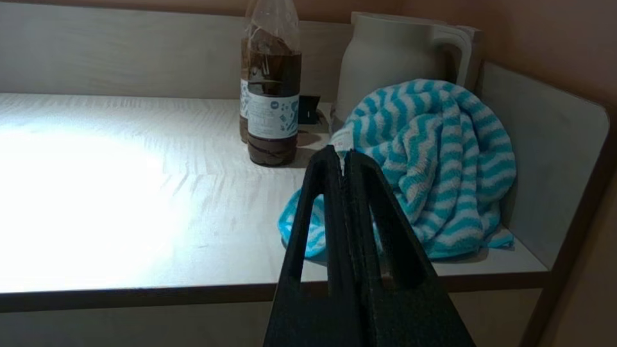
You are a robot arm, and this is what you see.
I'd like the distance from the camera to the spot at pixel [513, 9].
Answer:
Somewhere near 45.3 cm.
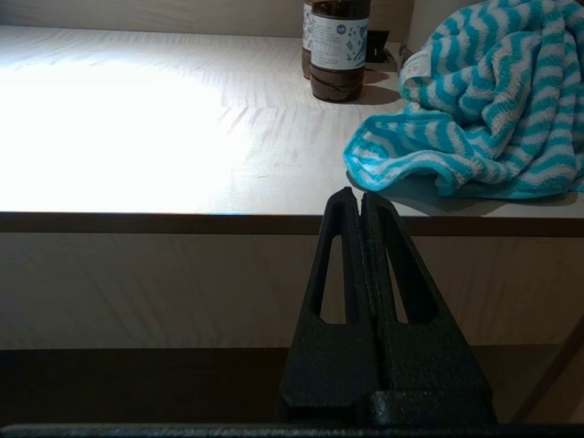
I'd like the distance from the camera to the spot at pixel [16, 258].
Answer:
Somewhere near 32.6 cm.
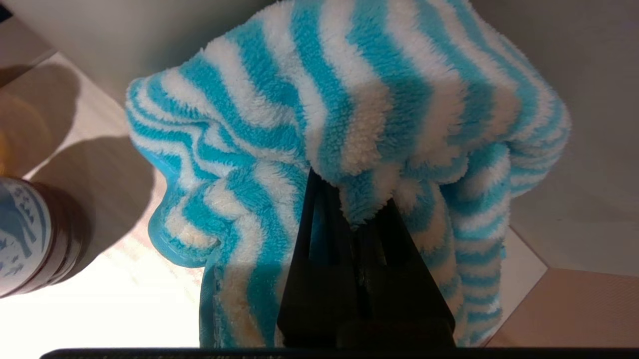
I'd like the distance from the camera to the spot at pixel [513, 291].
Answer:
Somewhere near 23.9 cm.
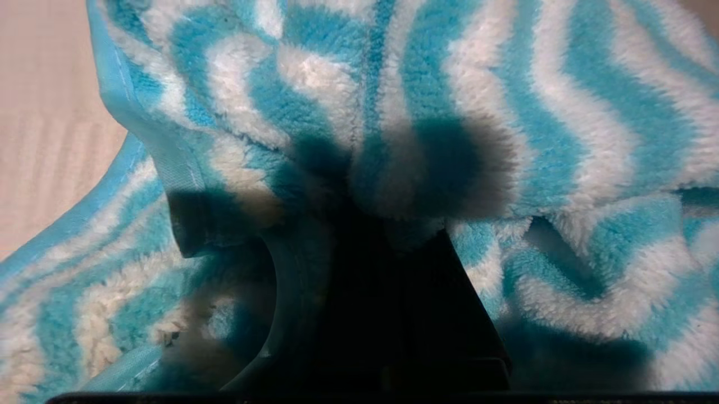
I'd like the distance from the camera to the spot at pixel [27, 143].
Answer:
Somewhere near 9.7 cm.
